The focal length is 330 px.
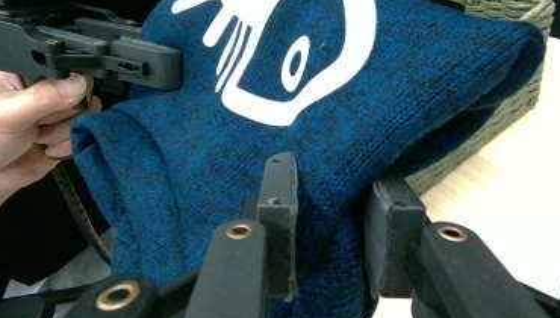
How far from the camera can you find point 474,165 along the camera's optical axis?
1.072 feet

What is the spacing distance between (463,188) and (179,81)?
280 mm

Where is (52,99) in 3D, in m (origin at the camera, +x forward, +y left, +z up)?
(0.196, 0.133, 0.035)

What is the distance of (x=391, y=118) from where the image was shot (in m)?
0.079

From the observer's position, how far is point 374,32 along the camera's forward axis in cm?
9.0

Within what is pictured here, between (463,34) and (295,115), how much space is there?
2.07 inches

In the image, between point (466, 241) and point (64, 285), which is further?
point (64, 285)

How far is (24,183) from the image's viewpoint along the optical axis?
249 mm

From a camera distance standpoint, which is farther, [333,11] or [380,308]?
[380,308]

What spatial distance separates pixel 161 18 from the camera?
20.3 cm

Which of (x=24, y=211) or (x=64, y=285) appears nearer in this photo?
(x=24, y=211)

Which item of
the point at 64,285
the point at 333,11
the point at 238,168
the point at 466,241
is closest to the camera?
the point at 466,241

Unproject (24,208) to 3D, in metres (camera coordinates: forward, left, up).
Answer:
(1.100, 0.828, -0.160)

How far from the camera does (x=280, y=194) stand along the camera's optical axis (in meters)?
0.073

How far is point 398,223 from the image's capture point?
7.0cm

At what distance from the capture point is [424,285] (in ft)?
0.216

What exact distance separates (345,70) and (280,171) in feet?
0.116

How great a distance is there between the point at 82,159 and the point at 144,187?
4.3cm

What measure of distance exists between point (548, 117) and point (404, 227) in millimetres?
365

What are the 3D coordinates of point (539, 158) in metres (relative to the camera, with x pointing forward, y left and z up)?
(0.305, -0.250, 0.001)

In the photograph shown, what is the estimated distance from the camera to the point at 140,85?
21.3 centimetres

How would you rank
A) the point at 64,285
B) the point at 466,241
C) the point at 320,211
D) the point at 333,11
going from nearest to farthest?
the point at 466,241
the point at 320,211
the point at 333,11
the point at 64,285

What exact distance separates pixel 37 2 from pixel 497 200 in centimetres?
39.4
